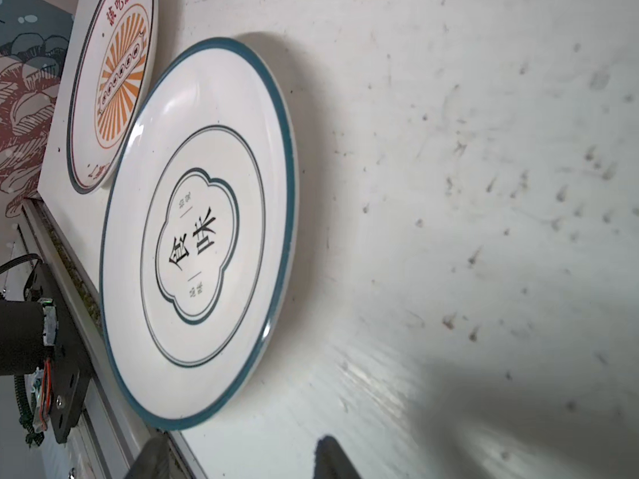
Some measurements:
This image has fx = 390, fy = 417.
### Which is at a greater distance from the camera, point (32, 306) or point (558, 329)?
point (32, 306)

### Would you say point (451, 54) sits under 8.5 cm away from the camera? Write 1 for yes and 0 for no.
0

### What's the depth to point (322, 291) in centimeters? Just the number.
14.2

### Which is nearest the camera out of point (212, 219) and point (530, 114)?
point (530, 114)

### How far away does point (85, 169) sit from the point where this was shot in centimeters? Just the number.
31.0

